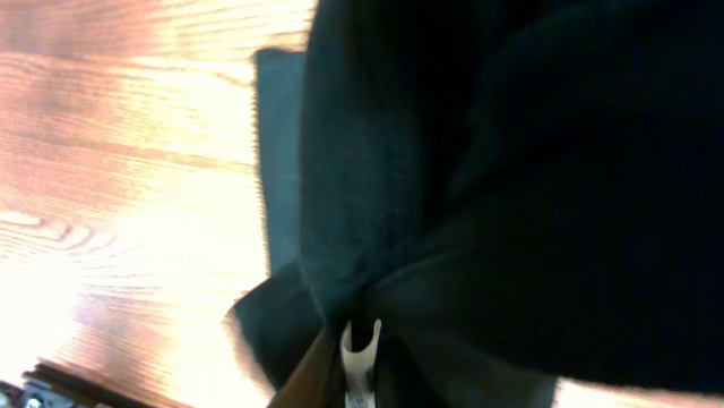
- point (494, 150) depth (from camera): 8.6 inches
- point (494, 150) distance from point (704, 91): 3.9 inches
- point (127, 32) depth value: 11.3 inches
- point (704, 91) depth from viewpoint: 7.0 inches
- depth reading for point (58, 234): 14.9 inches
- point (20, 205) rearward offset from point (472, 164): 6.5 inches
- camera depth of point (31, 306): 16.9 inches
